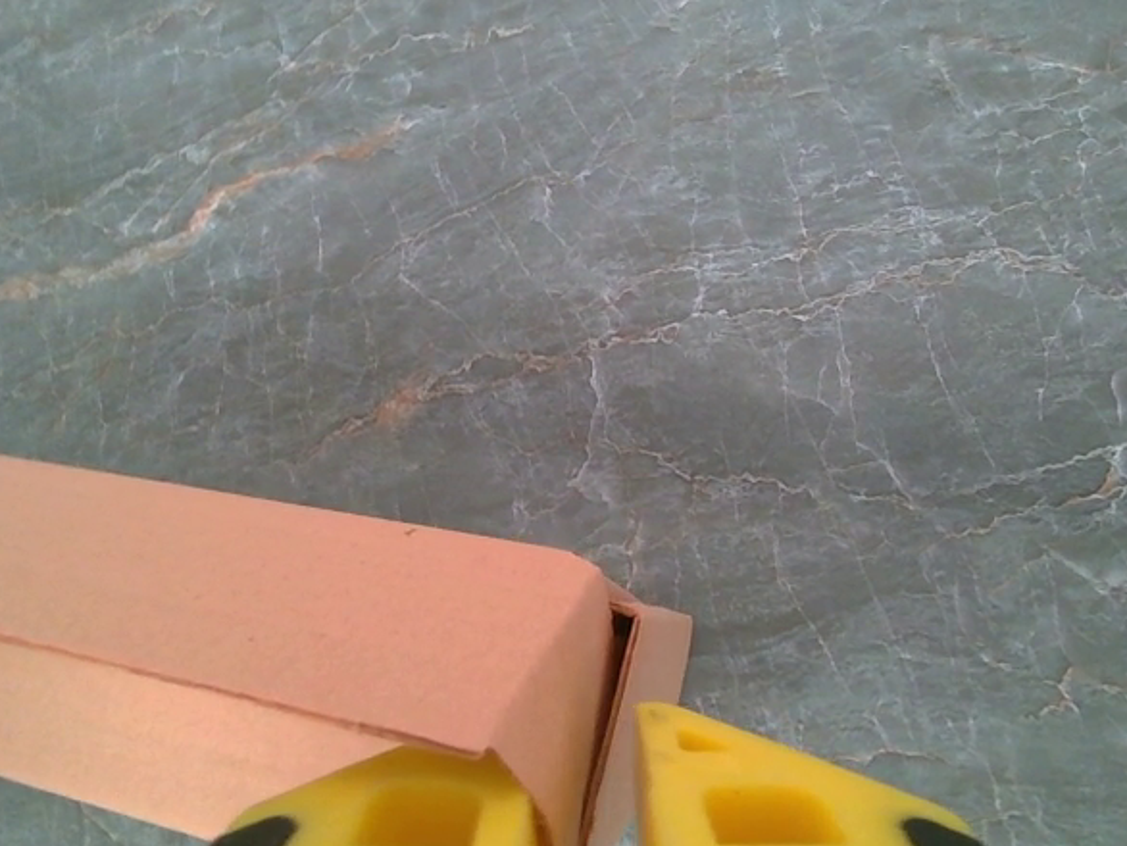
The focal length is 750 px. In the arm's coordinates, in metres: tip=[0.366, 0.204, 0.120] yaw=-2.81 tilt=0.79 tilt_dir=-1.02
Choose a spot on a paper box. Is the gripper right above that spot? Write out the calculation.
Paper box: pixel (193, 652)
Spot straight below the gripper: (599, 737)
Offset right in the image ≈ -0.039 m
Offset up in the image ≈ 0.009 m
Image right, in the arm's axes = (cos(yaw), sin(yaw)) = (cos(-2.81), sin(-2.81)) = (-0.946, -0.326)
Image up, in the arm's axes = (-sin(yaw), cos(yaw)) = (0.326, -0.946)
Move = offset right * image right + offset up * image up = -0.039 * (-0.946, -0.326) + 0.009 * (0.326, -0.946) = (0.040, 0.004) m
New position = tip + move = (0.366, 0.204) + (0.040, 0.004) = (0.406, 0.208) m
Distance to move = sqrt(0.040^2 + 0.004^2) = 0.040 m
Lined up (within 0.02 m)? 0.040 >= 0.02, so no
